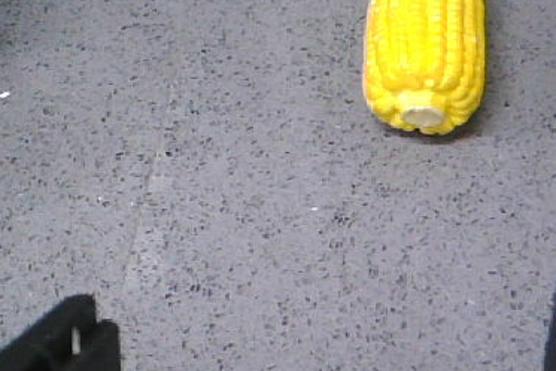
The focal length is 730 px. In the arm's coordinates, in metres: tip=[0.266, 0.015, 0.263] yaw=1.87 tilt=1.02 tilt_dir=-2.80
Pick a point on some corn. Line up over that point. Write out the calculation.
Corn: pixel (424, 73)
Where the gripper would land: below the picture
Offset right in the picture: about 0.032 m
Offset up in the picture: about 0.152 m
Picture right, in the arm's axes = (cos(yaw), sin(yaw)) = (cos(1.87), sin(1.87)) = (-0.295, 0.956)
Picture up, in the arm's axes = (-sin(yaw), cos(yaw)) = (-0.956, -0.295)
Move = offset right * picture right + offset up * picture up = 0.032 * (-0.295, 0.956) + 0.152 * (-0.956, -0.295) = (-0.155, -0.014) m
New position = tip + move = (0.266, 0.015) + (-0.155, -0.014) = (0.111, 0.001) m
Distance to move = sqrt((-0.155)^2 + (-0.014)^2) = 0.156 m
Lined up to begin with (within 0.02 m)? 0.156 >= 0.02, so no
